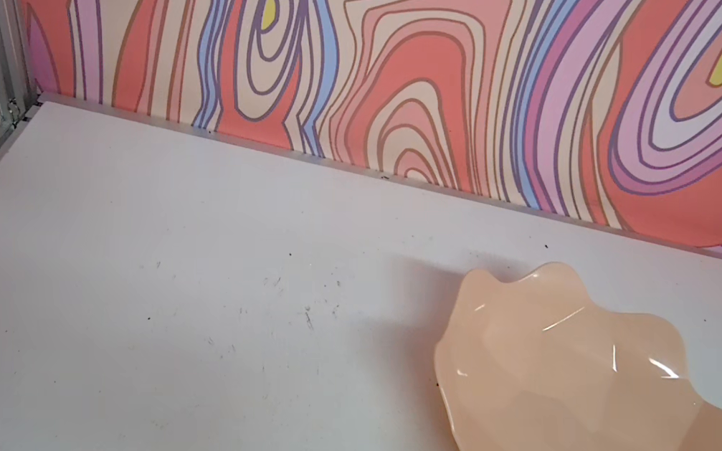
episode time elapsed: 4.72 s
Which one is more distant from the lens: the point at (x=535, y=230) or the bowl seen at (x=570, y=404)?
point at (x=535, y=230)
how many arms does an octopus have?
Eight arms
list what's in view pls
A peach wavy-edged bowl on a white surface, with a colorful swirl-patterned backdrop behind it.
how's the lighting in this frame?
It's fairly soft and even, with a few bright reflections and faint shadows.
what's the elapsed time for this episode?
4.72 s
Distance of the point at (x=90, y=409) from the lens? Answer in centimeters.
30.2
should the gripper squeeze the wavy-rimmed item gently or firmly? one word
Gently
